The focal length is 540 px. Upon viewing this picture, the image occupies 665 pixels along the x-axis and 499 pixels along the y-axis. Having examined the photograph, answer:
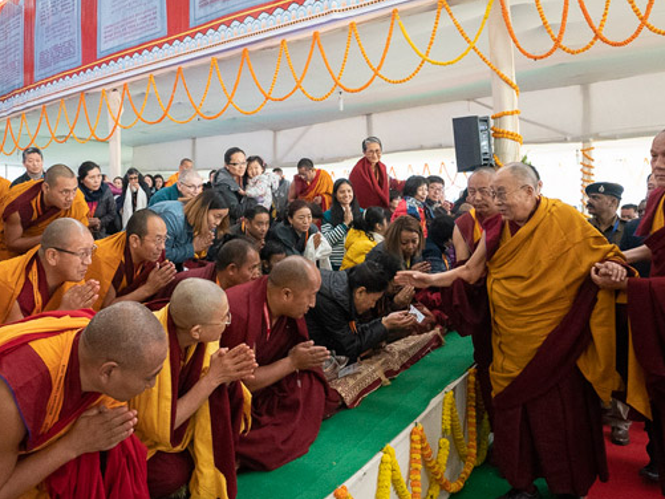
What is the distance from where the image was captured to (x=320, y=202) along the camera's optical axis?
6544mm

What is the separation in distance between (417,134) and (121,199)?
6930 mm

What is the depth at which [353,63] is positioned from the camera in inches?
346

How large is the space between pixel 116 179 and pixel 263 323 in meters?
6.72

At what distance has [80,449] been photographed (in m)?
1.47

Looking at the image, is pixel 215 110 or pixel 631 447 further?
pixel 215 110

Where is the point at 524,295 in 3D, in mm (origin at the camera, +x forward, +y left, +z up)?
(2620, -921, -219)

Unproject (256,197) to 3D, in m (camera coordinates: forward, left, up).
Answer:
(5.77, 0.81, 0.56)

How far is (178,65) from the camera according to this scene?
700 centimetres

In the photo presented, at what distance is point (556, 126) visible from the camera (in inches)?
399

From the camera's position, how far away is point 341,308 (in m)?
3.16

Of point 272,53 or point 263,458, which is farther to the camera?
point 272,53

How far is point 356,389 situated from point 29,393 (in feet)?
6.64

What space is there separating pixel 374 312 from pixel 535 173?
1.64 m

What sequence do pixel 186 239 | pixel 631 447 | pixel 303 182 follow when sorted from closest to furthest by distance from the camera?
1. pixel 631 447
2. pixel 186 239
3. pixel 303 182

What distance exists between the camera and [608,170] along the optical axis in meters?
11.6

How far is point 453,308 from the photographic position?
298 cm

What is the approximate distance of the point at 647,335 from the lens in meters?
2.31

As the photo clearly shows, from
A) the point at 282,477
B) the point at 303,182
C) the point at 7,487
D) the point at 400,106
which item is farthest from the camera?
the point at 400,106

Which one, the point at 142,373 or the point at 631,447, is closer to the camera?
the point at 142,373

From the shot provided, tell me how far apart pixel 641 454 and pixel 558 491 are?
3.53 feet

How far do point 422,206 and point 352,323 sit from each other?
3.25m

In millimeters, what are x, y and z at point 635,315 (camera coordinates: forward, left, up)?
(2343, -1292, -280)
